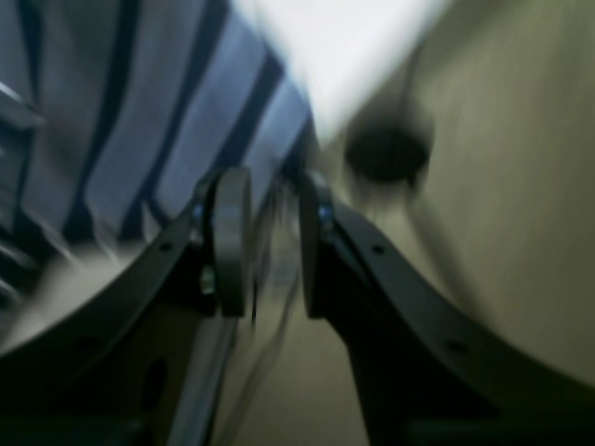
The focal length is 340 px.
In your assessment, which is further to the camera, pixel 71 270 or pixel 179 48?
pixel 71 270

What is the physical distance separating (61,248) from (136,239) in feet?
0.179

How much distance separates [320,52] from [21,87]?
5.96 inches

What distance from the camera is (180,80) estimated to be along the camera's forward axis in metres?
0.158

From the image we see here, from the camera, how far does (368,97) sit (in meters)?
0.160

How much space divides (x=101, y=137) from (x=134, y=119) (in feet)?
0.073

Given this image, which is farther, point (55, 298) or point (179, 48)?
point (55, 298)

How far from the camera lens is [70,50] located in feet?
0.501

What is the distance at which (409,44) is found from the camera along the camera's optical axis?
14.9 centimetres

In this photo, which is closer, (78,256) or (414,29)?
(414,29)

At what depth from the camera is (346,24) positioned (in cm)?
14.5

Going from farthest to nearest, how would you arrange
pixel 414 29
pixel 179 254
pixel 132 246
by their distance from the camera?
1. pixel 132 246
2. pixel 414 29
3. pixel 179 254

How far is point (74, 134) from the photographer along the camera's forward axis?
0.563 ft

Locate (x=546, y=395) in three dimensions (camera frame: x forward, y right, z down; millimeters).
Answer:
(49, 34, 23)

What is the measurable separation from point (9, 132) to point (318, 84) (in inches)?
6.60

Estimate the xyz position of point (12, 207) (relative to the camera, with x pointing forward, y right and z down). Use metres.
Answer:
(0.194, -0.175, -0.009)

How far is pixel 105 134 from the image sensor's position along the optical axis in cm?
17.1

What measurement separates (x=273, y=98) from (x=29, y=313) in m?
0.238

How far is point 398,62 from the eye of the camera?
0.153 metres

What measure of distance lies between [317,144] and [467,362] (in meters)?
0.133

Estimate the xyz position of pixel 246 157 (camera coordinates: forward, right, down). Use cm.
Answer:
(17.3, -2.6, -3.4)

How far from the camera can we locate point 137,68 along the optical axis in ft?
0.512

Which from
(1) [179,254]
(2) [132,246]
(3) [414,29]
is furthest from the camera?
(2) [132,246]
